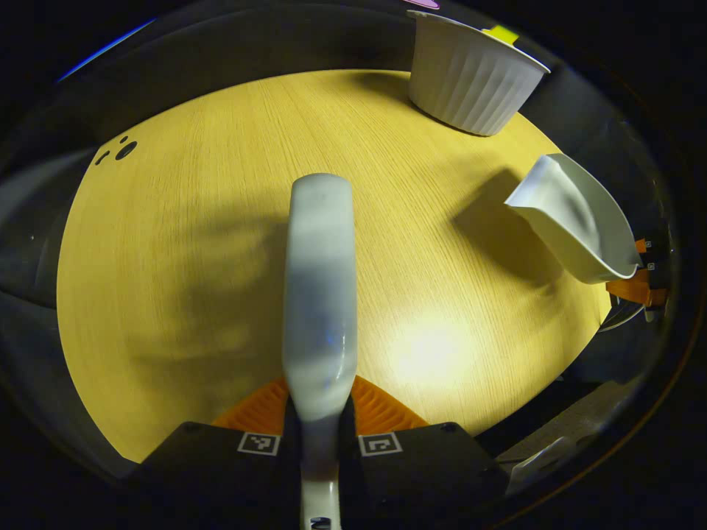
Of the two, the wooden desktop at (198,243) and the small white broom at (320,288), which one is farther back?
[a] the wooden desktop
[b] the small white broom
[a] the wooden desktop
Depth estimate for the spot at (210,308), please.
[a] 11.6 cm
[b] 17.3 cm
[b] 17.3 cm
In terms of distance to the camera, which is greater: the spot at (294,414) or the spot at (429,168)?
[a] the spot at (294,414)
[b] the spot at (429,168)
[b] the spot at (429,168)
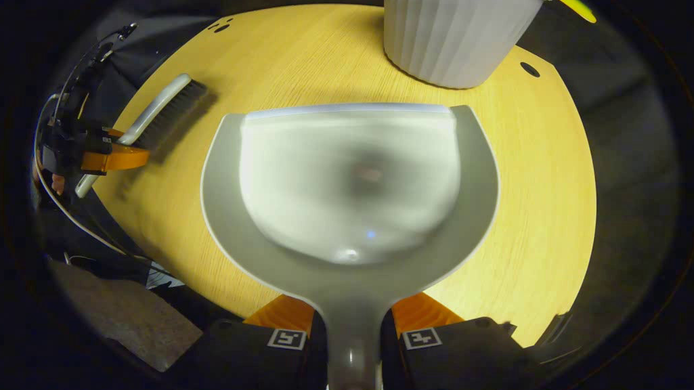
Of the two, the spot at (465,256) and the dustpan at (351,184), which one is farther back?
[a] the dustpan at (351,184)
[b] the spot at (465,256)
[a] the dustpan at (351,184)
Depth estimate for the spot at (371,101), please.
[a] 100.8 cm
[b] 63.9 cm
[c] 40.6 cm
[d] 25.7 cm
[d] 25.7 cm
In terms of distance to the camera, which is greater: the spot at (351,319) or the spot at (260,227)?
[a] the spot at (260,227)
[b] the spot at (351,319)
[a] the spot at (260,227)
